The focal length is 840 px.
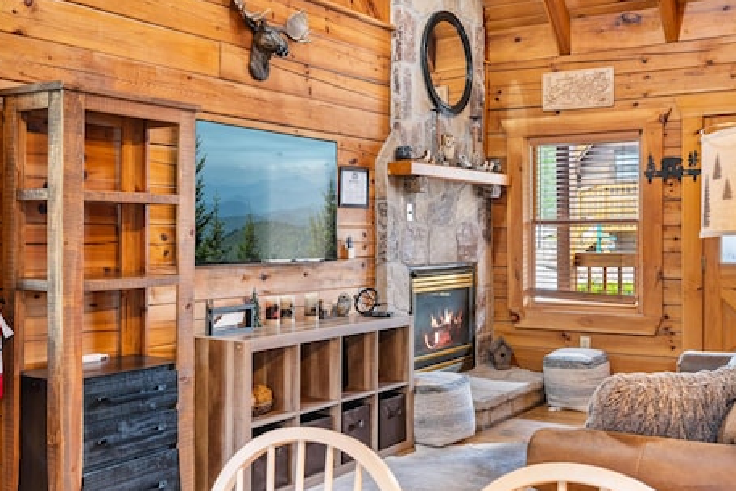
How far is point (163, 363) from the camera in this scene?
11.6ft

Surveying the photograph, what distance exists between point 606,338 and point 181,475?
3.91 m

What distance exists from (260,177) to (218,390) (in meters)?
1.24

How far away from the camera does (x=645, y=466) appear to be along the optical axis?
2.39m

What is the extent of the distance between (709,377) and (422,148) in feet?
11.3

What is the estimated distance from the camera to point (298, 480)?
1729 mm

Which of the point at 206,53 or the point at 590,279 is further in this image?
the point at 590,279

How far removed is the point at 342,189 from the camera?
517cm

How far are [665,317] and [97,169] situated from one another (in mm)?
4357

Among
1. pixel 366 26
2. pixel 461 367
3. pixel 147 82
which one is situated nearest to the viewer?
pixel 147 82

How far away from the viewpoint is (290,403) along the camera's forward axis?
4160 millimetres

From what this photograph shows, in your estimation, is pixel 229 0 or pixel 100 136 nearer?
pixel 100 136

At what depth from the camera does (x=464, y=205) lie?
6.41 meters

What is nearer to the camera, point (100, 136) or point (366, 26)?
point (100, 136)

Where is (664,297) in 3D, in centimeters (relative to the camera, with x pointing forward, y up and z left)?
(624, -39, -223)

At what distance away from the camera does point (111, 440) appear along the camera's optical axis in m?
3.24

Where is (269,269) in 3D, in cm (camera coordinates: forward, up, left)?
(469, -14, 55)

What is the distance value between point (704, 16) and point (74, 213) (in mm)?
4901

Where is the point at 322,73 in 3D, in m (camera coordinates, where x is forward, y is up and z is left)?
(5.03, 1.04, 0.27)

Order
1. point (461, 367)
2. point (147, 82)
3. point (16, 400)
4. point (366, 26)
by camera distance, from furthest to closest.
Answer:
point (461, 367) > point (366, 26) > point (147, 82) > point (16, 400)

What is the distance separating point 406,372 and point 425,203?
1433 millimetres

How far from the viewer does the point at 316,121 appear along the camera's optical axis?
499 cm

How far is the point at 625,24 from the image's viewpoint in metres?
6.36
